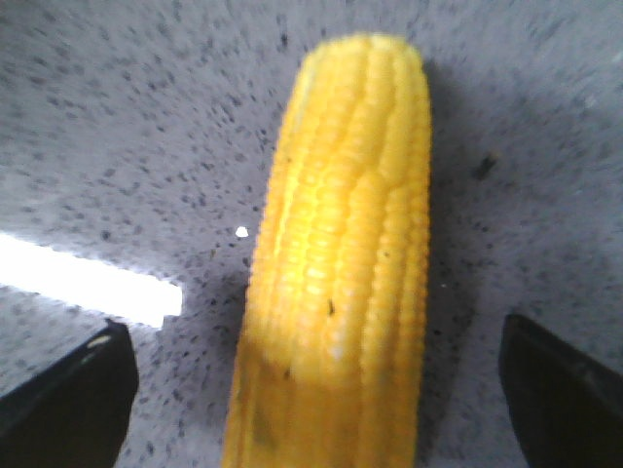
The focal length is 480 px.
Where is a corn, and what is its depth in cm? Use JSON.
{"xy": [325, 389], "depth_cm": 11.1}
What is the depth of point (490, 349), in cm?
16.2
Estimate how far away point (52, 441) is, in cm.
7.4
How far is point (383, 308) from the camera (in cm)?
11.5
